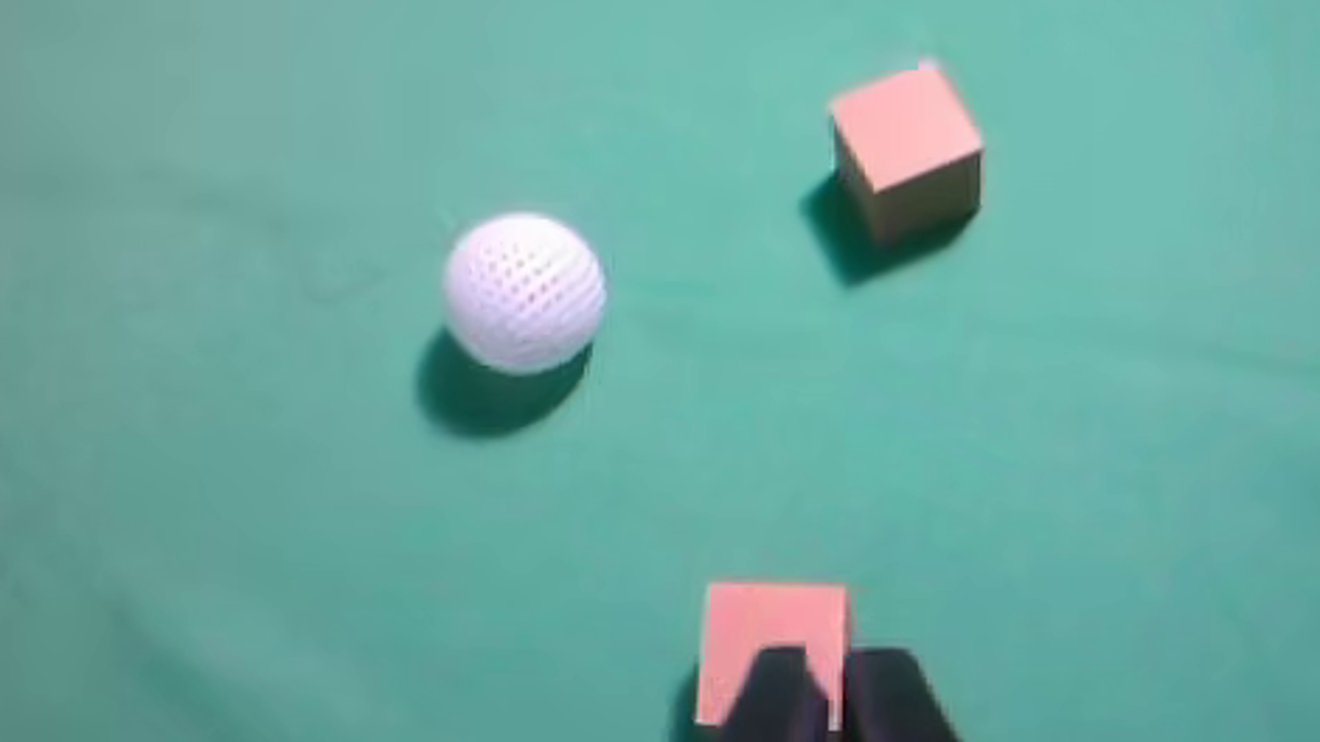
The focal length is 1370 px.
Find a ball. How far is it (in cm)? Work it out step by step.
Position in the image: (526, 293)
Endpoints: (445, 295), (605, 295)
Apparent span = 605 - 445 = 160 px
Physical span: about 3.9 cm
Distance = focal length * physical span / apparent span = 1370 * 3.9 / 160 = 33.4 cm
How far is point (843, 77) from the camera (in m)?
0.40
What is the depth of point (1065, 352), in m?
0.35
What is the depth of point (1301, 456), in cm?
33.5
